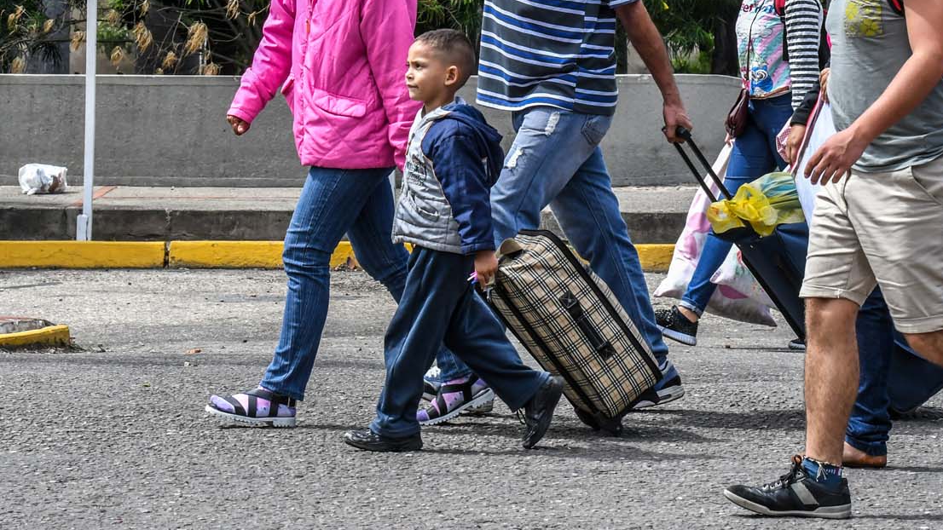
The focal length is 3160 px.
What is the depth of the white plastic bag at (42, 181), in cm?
2396.9
